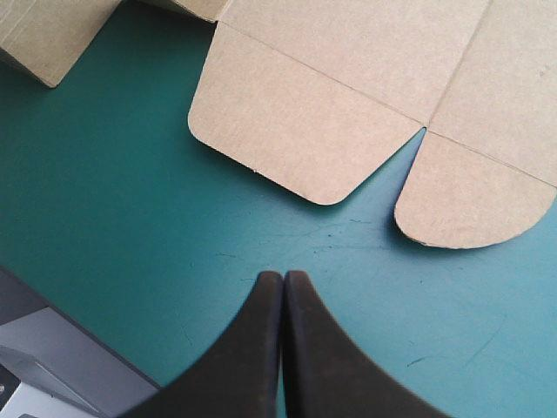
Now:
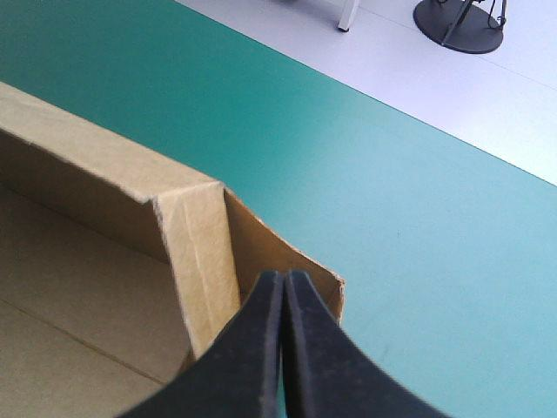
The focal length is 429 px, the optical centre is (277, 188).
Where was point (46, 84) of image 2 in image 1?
out of view
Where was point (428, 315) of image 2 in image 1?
out of view
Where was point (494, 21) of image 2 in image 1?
out of view
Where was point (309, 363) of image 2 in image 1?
on the gripper
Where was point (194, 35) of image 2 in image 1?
out of view
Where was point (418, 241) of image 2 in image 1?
out of view
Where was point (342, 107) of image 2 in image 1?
out of view
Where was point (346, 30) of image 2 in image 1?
out of view
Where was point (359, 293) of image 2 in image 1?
out of view
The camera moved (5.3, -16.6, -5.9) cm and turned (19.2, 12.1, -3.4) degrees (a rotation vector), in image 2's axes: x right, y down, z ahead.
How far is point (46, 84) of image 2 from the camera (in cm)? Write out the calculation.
Match in image 1: out of view, so can't triangulate
Estimated depth ≈ 60.7 cm
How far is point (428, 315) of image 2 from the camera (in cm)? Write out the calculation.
Match in image 1: out of view, so can't triangulate
Estimated depth ≈ 48.3 cm
